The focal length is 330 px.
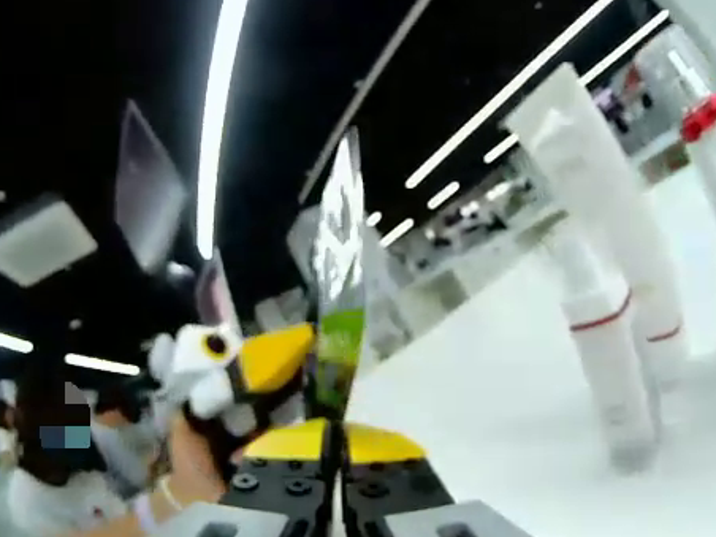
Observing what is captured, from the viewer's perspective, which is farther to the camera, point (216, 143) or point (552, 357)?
point (216, 143)

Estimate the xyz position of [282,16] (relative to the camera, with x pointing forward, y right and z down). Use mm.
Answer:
(1932, -520, -1868)

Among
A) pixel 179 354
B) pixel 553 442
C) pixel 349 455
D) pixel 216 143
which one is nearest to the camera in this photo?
pixel 349 455

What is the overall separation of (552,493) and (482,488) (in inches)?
1.97

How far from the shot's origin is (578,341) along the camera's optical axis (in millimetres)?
115

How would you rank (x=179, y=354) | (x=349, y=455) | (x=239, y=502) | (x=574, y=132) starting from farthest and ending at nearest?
1. (x=179, y=354)
2. (x=574, y=132)
3. (x=349, y=455)
4. (x=239, y=502)

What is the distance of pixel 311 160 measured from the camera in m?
4.006

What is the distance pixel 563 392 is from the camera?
0.210m

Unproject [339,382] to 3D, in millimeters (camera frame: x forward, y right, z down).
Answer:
(109, -6, 38)

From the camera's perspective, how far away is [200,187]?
288.8 centimetres

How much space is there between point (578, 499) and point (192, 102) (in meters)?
2.903

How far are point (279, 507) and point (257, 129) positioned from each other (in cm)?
342.7

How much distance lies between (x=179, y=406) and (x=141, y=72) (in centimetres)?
248.2

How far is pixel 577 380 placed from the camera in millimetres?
209

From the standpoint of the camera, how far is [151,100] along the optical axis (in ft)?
6.396

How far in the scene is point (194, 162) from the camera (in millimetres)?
2794

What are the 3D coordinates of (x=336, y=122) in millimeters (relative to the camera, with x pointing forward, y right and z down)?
(3525, -223, -1635)

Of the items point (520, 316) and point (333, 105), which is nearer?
point (520, 316)

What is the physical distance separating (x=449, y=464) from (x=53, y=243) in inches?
127.53

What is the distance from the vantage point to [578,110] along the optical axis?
0.132m

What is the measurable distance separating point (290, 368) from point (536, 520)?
0.157 m

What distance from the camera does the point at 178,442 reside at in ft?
0.693

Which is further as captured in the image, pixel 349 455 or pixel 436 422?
pixel 436 422
